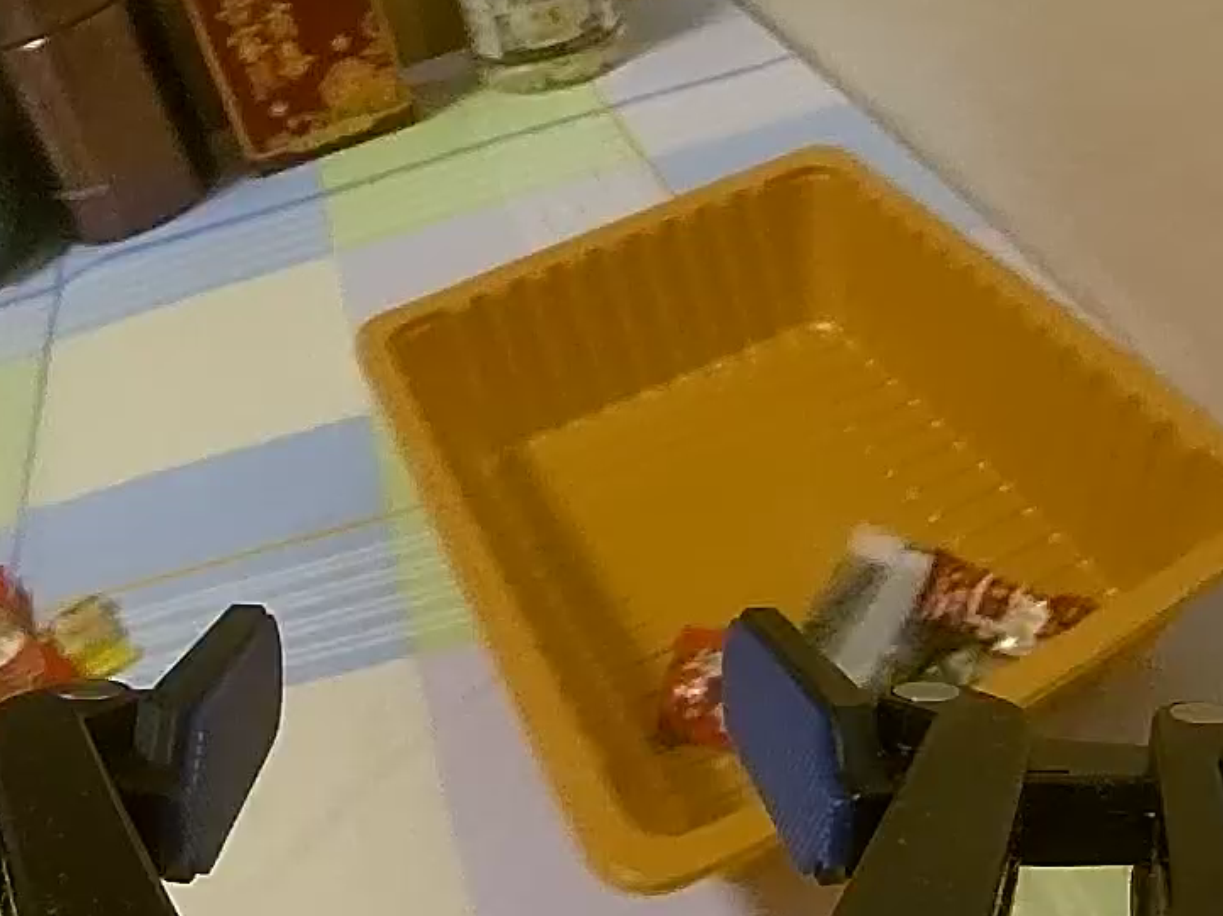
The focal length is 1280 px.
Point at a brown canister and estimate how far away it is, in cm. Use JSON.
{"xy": [58, 11], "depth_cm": 68.5}
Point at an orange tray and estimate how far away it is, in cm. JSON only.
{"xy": [651, 424], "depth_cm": 49.5}
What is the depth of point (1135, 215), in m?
0.427
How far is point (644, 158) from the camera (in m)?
0.671
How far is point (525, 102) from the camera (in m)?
0.761
